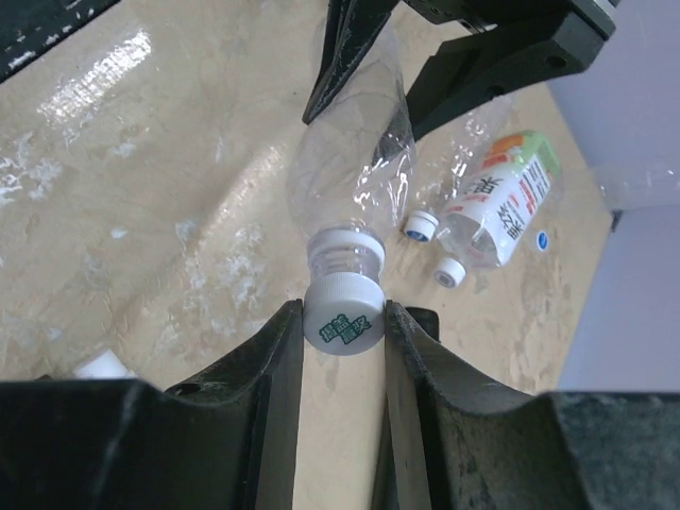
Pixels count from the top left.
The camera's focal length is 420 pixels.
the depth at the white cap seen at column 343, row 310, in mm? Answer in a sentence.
From the lens, the white cap seen at column 343, row 310 is about 136 mm away.
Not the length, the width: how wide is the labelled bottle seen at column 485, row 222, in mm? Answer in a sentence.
The span of the labelled bottle seen at column 485, row 222 from edge to edge is 83 mm.
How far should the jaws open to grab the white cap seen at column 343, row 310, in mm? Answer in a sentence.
The width of the white cap seen at column 343, row 310 is 26 mm.
